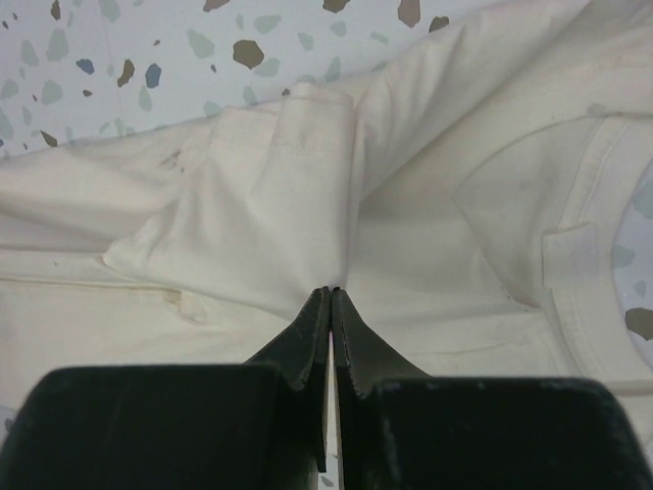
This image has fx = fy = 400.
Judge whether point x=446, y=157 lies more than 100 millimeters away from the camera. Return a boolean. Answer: true
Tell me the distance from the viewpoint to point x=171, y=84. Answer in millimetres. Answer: 260 millimeters
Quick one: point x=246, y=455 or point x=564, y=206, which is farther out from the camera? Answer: point x=564, y=206
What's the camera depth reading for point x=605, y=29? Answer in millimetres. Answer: 187 millimeters
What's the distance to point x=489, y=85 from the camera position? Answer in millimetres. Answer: 194 millimeters
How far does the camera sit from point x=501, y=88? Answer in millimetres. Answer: 204 millimeters
